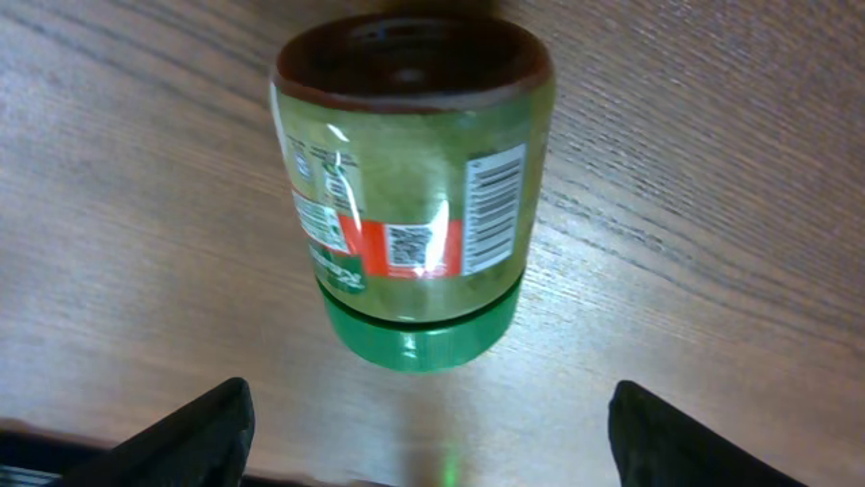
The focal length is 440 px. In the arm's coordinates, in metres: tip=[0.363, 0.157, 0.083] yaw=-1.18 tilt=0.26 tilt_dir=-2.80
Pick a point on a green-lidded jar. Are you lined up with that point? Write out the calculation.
Green-lidded jar: pixel (412, 95)
Going straight down, the gripper lands at: (429, 328)
Offset right in the image ~ -0.002 m
Offset up in the image ~ 0.057 m
Image right, in the arm's axes = (cos(yaw), sin(yaw)) = (cos(-1.18), sin(-1.18)) = (0.381, -0.925)
Image up, in the arm's axes = (-sin(yaw), cos(yaw)) = (0.925, 0.381)
Move = offset right * image right + offset up * image up = -0.002 * (0.381, -0.925) + 0.057 * (0.925, 0.381) = (0.052, 0.024) m
Target = tip + move = (0.363, 0.157) + (0.052, 0.024) = (0.415, 0.181) m
Distance to move = sqrt(0.052**2 + 0.024**2) = 0.057 m
Lined up (within 0.02 m)? 0.057 >= 0.02, so no
